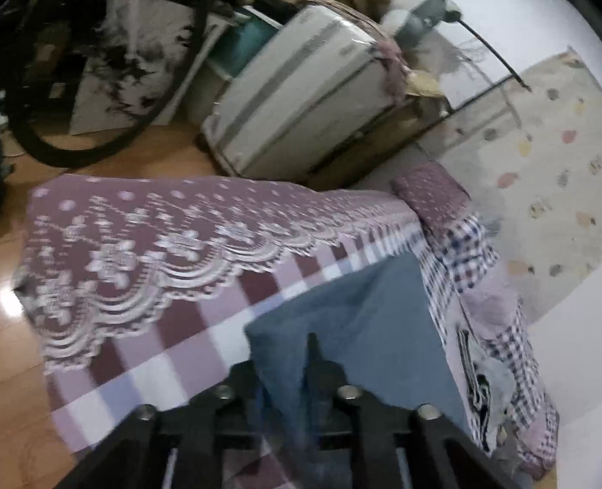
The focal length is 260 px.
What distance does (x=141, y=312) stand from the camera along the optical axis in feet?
0.329

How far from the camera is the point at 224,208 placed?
7.16 inches

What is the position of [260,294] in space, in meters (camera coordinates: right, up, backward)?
(-0.022, -0.027, -0.138)

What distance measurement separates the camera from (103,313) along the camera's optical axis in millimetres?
89

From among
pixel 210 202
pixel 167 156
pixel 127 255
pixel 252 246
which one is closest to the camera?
pixel 127 255

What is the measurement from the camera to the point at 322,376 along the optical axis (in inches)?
3.43

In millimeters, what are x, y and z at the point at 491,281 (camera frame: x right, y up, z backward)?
(684, -107, -752)

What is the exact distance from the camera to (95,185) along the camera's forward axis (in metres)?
0.124

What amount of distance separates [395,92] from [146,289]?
95.9cm

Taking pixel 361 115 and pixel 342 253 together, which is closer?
pixel 342 253

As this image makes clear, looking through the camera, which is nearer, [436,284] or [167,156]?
[436,284]

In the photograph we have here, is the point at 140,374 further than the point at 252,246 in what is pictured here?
No

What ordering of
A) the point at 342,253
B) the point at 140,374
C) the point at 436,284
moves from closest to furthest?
the point at 140,374 < the point at 342,253 < the point at 436,284

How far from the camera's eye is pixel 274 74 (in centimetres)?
71.3

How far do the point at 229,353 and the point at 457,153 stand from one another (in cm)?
143.6

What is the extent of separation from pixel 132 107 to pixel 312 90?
61.9 centimetres

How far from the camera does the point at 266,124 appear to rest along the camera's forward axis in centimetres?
77.1

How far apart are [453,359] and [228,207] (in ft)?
1.752

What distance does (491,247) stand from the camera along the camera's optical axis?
0.862 meters

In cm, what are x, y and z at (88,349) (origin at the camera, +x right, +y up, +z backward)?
(-8.9, -4.1, -7.6)

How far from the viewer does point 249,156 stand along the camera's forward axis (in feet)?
2.726

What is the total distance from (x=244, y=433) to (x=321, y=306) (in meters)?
0.096

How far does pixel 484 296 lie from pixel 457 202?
33.2 cm
